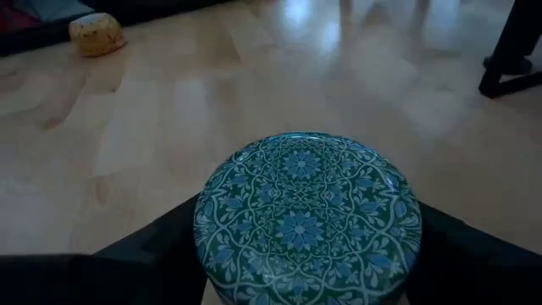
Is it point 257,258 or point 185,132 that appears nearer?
point 257,258

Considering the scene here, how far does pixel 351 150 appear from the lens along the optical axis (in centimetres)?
8.5

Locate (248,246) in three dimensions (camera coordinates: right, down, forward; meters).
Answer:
(-0.006, 0.023, 0.068)

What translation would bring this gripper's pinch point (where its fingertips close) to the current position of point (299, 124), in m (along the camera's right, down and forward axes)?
(0.008, -0.040, 0.093)

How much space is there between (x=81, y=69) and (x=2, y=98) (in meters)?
0.093

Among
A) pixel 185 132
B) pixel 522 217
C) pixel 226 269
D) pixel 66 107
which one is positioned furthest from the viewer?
pixel 66 107

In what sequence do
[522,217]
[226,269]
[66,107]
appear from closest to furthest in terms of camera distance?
1. [226,269]
2. [522,217]
3. [66,107]

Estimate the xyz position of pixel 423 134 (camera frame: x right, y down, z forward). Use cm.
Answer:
(9.5, -1.2, 17.3)

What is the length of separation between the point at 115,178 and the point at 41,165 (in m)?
0.080

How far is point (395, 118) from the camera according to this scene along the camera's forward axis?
0.619ft

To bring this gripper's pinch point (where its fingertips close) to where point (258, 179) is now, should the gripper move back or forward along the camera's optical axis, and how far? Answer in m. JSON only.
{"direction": "back", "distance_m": 0.029}

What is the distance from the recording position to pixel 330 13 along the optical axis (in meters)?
0.380

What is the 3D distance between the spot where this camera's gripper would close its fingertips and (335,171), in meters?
0.032

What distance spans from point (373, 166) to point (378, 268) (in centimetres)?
3.0

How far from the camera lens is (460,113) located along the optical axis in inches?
7.17

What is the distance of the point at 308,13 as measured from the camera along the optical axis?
1.278 feet

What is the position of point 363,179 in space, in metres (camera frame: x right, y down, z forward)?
(0.026, 0.007, 0.078)

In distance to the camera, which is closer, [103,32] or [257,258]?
[257,258]

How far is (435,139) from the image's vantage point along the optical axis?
0.168m

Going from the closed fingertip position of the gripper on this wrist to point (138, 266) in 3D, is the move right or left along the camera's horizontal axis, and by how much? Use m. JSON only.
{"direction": "left", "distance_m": 0.038}

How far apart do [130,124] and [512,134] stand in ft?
0.919

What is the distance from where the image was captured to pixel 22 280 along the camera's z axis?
0.036 meters

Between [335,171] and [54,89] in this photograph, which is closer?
[335,171]

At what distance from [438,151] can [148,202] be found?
17.5 centimetres

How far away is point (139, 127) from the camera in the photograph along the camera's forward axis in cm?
23.6

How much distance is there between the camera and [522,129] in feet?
0.533

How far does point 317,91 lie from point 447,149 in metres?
0.110
